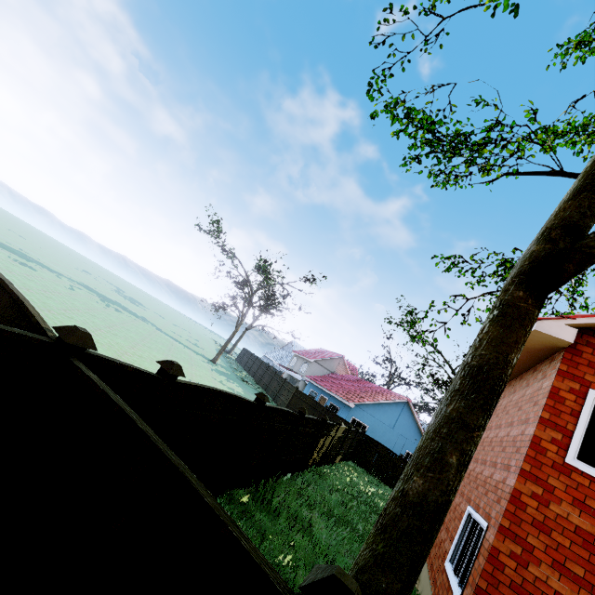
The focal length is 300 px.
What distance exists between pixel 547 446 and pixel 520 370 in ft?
10.0

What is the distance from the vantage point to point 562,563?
4.64m

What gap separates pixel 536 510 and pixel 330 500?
7096 mm

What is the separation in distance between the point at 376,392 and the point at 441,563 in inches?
905

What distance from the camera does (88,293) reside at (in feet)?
79.7

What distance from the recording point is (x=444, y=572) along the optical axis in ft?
21.9

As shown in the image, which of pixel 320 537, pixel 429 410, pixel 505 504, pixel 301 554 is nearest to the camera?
pixel 505 504

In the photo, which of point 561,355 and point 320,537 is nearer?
point 561,355

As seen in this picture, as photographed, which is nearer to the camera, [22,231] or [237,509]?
[237,509]

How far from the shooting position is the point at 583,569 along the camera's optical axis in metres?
4.55

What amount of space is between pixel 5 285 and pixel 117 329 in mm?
16008

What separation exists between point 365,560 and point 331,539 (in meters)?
4.88

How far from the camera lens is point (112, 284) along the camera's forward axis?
4900 cm

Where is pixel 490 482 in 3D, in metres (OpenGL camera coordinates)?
(4.18, -4.02, -6.45)

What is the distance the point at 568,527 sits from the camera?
15.7 feet

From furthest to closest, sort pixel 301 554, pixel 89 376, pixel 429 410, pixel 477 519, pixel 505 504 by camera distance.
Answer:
pixel 429 410
pixel 301 554
pixel 477 519
pixel 505 504
pixel 89 376

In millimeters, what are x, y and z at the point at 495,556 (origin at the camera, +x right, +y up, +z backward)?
(3271, -4267, -4902)

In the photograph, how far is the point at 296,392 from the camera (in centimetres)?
2573

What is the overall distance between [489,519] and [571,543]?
1.16 m

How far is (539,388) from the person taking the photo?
6.19 meters

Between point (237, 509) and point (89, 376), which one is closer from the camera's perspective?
point (89, 376)

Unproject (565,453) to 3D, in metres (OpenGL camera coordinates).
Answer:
(4.66, -2.70, -5.16)

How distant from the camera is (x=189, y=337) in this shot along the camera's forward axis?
43.1 meters
